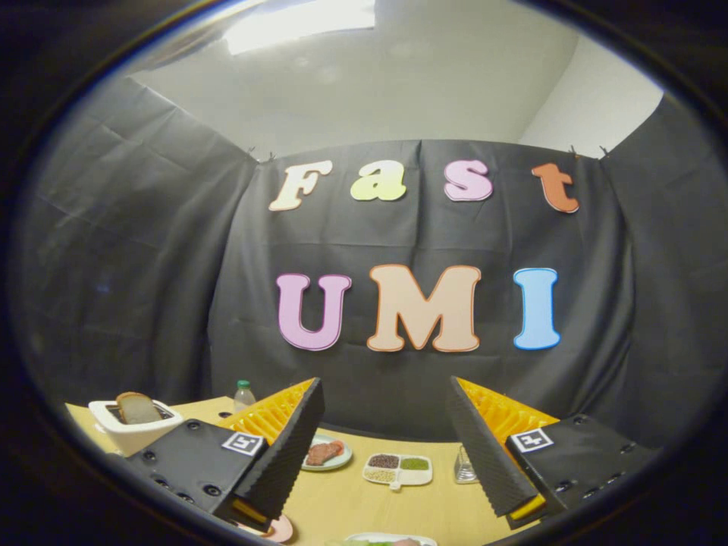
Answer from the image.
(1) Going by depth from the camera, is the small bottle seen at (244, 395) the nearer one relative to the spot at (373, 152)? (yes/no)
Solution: yes
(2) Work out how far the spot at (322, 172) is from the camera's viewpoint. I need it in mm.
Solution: 1080 millimetres
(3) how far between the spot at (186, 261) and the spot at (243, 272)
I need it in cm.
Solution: 27.5 centimetres
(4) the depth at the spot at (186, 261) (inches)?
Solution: 34.2 inches
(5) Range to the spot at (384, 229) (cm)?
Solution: 87.7 centimetres
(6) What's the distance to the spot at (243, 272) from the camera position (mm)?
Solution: 980 millimetres
